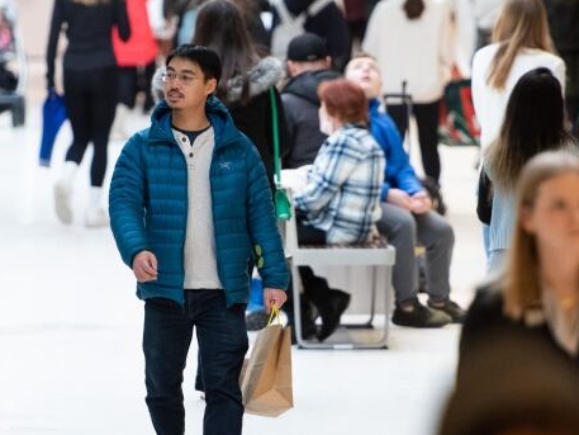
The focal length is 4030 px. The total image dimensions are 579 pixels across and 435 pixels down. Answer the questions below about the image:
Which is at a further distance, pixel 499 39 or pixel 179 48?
pixel 499 39

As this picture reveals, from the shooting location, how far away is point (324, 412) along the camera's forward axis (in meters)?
15.4

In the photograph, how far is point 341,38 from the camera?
24.7 meters

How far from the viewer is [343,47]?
24800 mm

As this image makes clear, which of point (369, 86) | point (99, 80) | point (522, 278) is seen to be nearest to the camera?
point (522, 278)

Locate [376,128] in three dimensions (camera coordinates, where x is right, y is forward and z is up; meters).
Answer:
(0.40, 18.40, 0.41)

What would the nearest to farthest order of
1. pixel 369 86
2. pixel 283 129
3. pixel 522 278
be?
pixel 522 278, pixel 283 129, pixel 369 86

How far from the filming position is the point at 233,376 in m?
12.6

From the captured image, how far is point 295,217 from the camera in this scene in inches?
700

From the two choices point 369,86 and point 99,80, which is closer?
point 369,86

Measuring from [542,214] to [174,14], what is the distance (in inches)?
937

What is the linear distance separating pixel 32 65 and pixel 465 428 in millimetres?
46097

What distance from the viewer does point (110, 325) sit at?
18.8m

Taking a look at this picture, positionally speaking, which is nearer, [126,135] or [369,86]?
[369,86]

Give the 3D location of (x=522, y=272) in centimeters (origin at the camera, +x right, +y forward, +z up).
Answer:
(47, 805, -11)

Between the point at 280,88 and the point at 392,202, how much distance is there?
5.19 ft

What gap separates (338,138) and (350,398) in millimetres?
1664

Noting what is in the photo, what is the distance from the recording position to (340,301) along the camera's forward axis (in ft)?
58.3

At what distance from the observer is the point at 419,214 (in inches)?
744

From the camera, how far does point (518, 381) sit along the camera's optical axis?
388 centimetres

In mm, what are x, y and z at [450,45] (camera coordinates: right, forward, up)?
(1007, 25215, 1078)

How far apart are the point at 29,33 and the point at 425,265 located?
2985 centimetres

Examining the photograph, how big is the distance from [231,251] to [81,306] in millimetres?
7343
